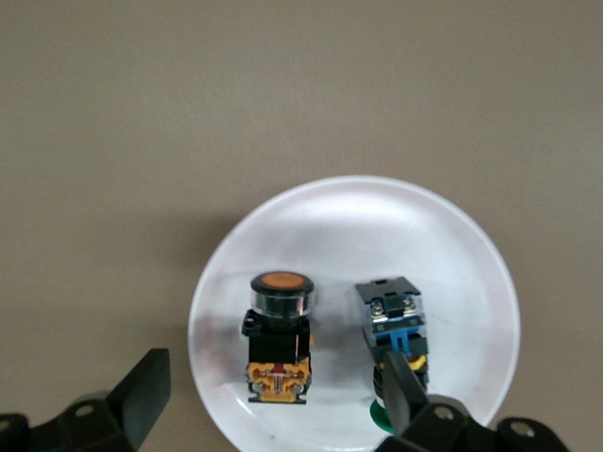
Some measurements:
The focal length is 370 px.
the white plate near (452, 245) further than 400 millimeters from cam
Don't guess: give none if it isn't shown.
No.
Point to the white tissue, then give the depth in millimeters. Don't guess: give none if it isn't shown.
none
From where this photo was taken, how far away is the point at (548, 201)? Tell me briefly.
The range from the camera to the point at (548, 201) is 215 millimeters.
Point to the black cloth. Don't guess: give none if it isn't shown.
none
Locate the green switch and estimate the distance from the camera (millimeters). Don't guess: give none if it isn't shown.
(396, 339), 187 millimeters
